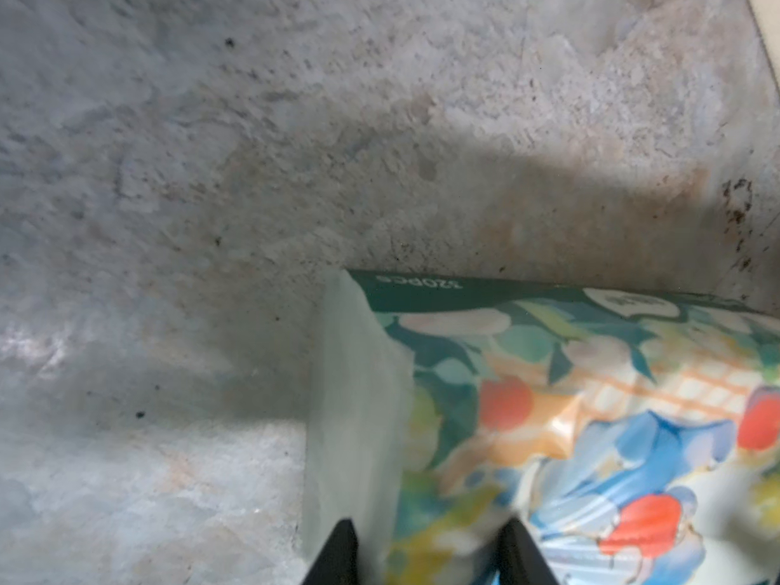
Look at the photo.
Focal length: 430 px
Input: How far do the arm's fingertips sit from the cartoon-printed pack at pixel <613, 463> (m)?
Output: 0.043
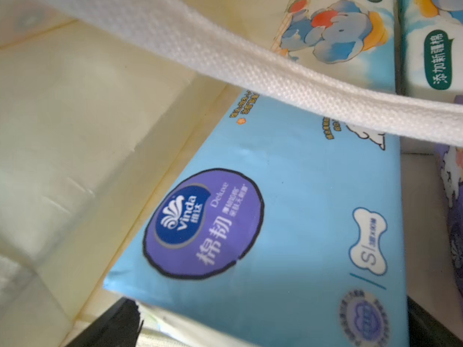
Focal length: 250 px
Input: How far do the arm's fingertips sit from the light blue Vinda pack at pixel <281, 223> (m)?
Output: 0.032
